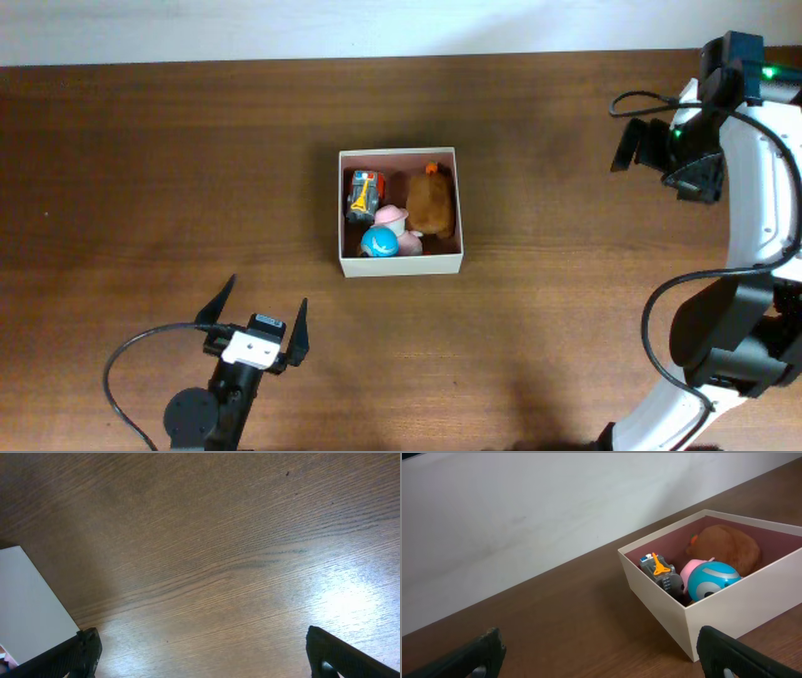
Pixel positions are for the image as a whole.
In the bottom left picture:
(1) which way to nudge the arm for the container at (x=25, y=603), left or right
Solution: Left.
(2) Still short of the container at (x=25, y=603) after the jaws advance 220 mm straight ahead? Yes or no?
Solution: No.
